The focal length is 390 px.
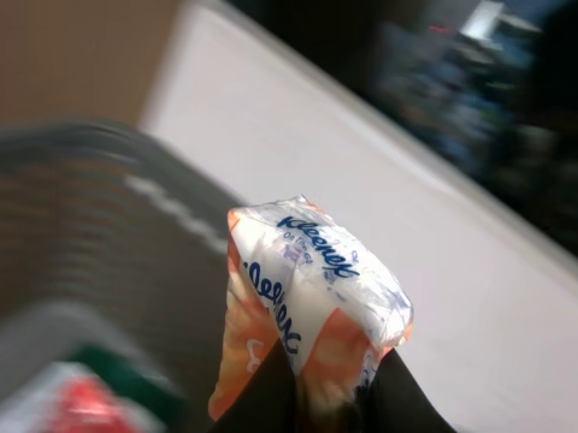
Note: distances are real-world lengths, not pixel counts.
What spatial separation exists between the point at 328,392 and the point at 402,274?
567 millimetres

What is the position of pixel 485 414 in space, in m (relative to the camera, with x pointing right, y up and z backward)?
(0.330, -0.333, -0.624)

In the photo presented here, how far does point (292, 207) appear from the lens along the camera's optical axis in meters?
0.10

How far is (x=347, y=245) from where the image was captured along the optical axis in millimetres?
88

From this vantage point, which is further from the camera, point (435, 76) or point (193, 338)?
point (435, 76)

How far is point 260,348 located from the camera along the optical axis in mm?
106

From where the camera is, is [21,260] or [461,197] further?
[461,197]

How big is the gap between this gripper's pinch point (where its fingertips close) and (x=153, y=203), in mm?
377

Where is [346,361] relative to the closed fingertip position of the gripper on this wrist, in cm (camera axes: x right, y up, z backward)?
(0.3, 0.7, 2.4)

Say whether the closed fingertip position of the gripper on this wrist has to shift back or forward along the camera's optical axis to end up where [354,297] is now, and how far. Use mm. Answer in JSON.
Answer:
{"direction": "back", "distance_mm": 20}

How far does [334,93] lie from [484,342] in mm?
448

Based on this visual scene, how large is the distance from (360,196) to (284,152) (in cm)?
14.0

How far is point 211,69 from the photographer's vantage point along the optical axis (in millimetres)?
637

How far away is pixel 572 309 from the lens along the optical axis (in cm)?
51.3

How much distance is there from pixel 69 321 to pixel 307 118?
0.42m

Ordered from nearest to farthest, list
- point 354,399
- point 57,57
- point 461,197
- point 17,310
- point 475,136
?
point 354,399 < point 17,310 < point 461,197 < point 57,57 < point 475,136

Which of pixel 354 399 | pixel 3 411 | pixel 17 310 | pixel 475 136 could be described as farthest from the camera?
pixel 475 136

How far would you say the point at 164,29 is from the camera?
65.3 centimetres

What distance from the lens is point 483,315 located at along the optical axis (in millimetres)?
571

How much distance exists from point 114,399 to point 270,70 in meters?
0.48

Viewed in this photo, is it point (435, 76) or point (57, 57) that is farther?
point (435, 76)

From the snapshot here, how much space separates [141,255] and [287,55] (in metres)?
0.35

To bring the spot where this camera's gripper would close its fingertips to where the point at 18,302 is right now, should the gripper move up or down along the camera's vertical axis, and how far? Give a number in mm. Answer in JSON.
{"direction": "down", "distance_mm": 61}

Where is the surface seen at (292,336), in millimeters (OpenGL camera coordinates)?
(1, -24, -77)

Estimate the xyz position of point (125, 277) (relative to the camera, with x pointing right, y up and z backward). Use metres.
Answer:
(-0.195, -0.073, -0.489)

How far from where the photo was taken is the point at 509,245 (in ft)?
1.72

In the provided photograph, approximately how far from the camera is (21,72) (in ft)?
1.93
